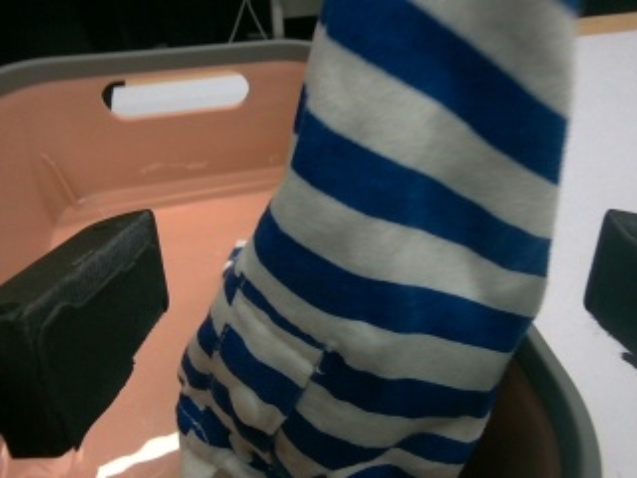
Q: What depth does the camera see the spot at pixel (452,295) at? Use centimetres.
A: 8.4 centimetres
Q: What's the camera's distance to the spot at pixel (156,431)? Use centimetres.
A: 19.1 centimetres
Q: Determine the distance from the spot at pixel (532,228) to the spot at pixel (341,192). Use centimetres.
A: 3.6 centimetres
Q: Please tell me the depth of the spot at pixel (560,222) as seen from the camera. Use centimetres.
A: 28.9 centimetres
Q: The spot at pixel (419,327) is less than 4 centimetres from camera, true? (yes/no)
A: no
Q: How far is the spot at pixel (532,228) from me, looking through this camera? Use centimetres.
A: 7.7 centimetres
